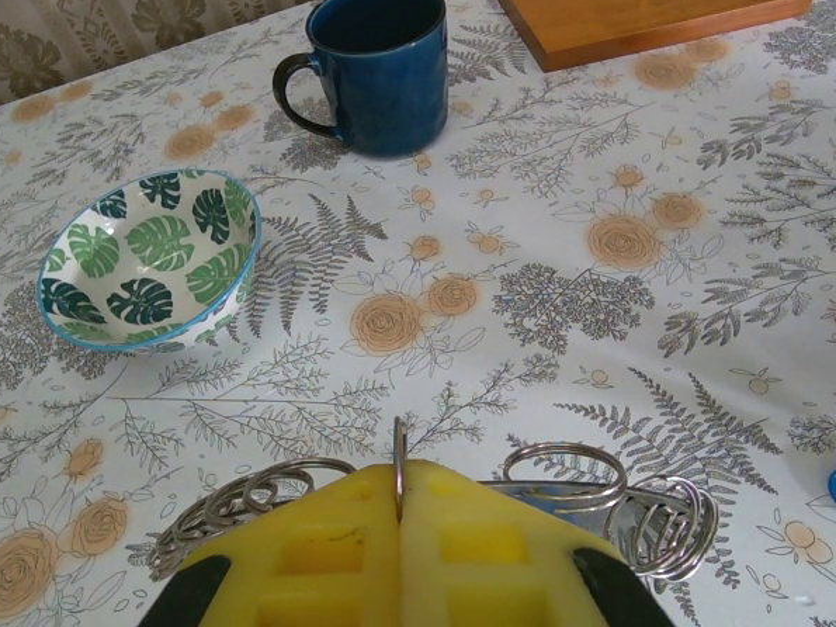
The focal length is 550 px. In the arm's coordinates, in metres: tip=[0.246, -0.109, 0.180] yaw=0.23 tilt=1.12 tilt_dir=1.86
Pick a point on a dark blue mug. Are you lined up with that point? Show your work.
Dark blue mug: pixel (375, 33)
Where the gripper would land, going straight down: (449, 621)
Offset right in the picture ≈ -0.024 m
Offset up in the picture ≈ 0.348 m
Picture right, in the arm's axes = (cos(yaw), sin(yaw)) = (cos(0.23), sin(0.23)) = (0.974, 0.228)
Picture up, in the arm's axes = (-sin(yaw), cos(yaw)) = (-0.228, 0.974)
Move = offset right × picture right + offset up × picture up = -0.024 × (0.974, 0.228) + 0.348 × (-0.228, 0.974) = (-0.103, 0.333) m
New position = tip + move = (0.246, -0.109) + (-0.103, 0.333) = (0.143, 0.224) m
Distance to move = √((-0.103)² + 0.333²) = 0.349 m
Lined up (within 0.02 m)? 0.349 ≥ 0.02, so no
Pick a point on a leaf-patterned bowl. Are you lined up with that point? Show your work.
Leaf-patterned bowl: pixel (148, 274)
Where the gripper would land, going straight down: (449, 621)
Offset right in the picture ≈ -0.173 m
Offset up in the picture ≈ 0.186 m
Picture right, in the arm's axes = (cos(yaw), sin(yaw)) = (cos(0.23), sin(0.23)) = (0.974, 0.228)
Picture up, in the arm's axes = (-sin(yaw), cos(yaw)) = (-0.228, 0.974)
Move = offset right × picture right + offset up × picture up = -0.173 × (0.974, 0.228) + 0.186 × (-0.228, 0.974) = (-0.211, 0.142) m
New position = tip + move = (0.246, -0.109) + (-0.211, 0.142) = (0.035, 0.033) m
Distance to move = √((-0.211)² + 0.142²) = 0.254 m
Lined up (within 0.02 m)? 0.254 ≥ 0.02, so no
